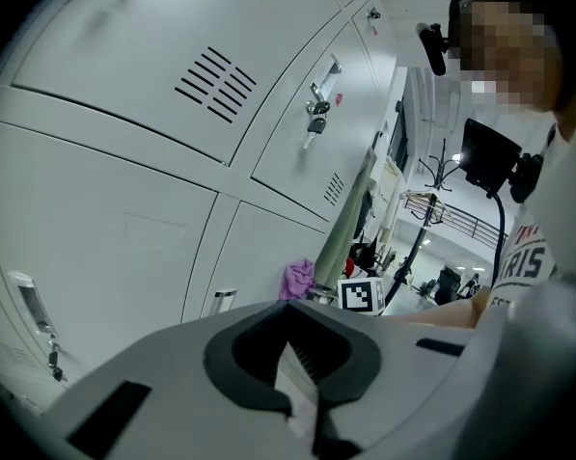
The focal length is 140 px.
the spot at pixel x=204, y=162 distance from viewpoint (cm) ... 12.9
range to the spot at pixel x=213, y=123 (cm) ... 11.8
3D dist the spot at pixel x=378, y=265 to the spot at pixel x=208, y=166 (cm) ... 525.3
